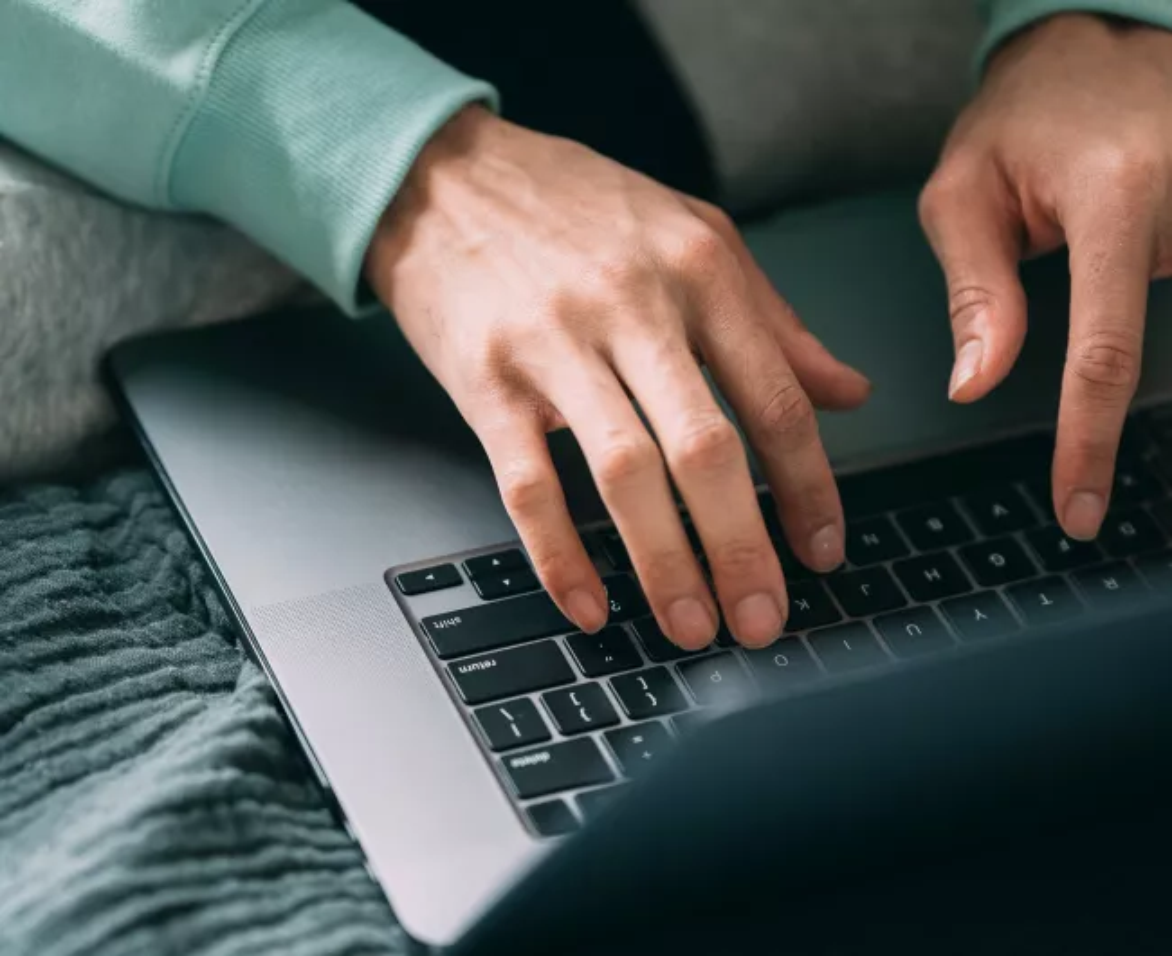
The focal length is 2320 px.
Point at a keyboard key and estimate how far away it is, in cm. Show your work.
Location: (494, 625)
Endpoints: (428, 635), (561, 614)
Apparent span = √((561 − 428)² + (635 − 614)²) = 135 px
Actual span ≈ 3.9 cm
Depth = focal length × actual span ÷ apparent span = 2320 × 3.9 ÷ 135 = 67.0 cm
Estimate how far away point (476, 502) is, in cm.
71.8
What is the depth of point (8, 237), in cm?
72.9
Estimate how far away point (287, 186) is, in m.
0.754
